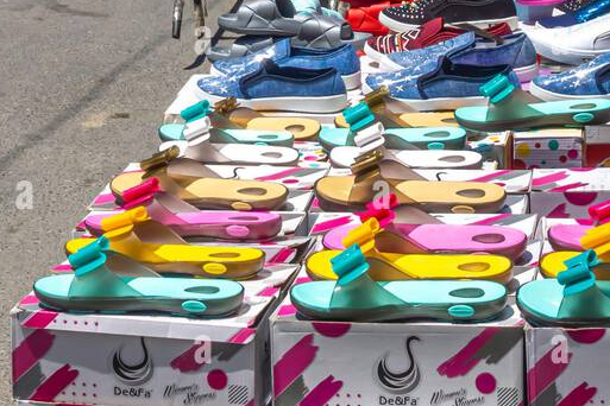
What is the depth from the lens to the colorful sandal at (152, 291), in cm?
310.0
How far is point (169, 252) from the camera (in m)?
3.29
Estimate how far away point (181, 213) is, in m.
3.48
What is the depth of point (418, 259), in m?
3.21
